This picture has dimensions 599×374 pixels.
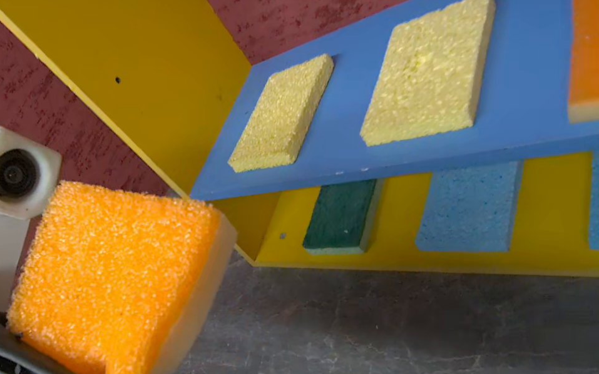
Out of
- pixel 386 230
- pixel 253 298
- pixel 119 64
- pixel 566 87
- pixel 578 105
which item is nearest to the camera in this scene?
pixel 578 105

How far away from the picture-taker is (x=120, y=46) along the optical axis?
0.406 m

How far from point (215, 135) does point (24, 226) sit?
341 millimetres

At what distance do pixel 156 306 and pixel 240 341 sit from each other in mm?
394

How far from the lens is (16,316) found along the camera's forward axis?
0.128 metres

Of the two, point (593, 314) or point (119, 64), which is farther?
point (119, 64)

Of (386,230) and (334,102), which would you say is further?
(386,230)

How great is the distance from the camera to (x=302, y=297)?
1.572 feet

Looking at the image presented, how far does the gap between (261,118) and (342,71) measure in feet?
0.288

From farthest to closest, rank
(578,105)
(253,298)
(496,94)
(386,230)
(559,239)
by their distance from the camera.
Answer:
(253,298)
(386,230)
(559,239)
(496,94)
(578,105)

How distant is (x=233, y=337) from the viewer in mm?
492

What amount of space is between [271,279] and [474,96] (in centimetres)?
30.4

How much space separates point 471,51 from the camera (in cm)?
32.8

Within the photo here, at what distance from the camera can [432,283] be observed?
1.353ft

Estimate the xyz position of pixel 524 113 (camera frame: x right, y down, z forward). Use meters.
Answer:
(0.133, -0.040, 0.291)

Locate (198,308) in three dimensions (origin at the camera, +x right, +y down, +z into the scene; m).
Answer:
(-0.032, 0.035, 0.125)

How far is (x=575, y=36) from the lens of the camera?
285mm

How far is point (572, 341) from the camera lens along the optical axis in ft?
1.088

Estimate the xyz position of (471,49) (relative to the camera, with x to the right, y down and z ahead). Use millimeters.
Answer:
(115, -87, 329)

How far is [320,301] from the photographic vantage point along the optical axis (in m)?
0.462

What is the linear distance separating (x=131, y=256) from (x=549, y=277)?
1.148 feet

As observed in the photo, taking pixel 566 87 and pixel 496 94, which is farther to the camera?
pixel 496 94

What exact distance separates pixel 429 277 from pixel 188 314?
33.7 cm
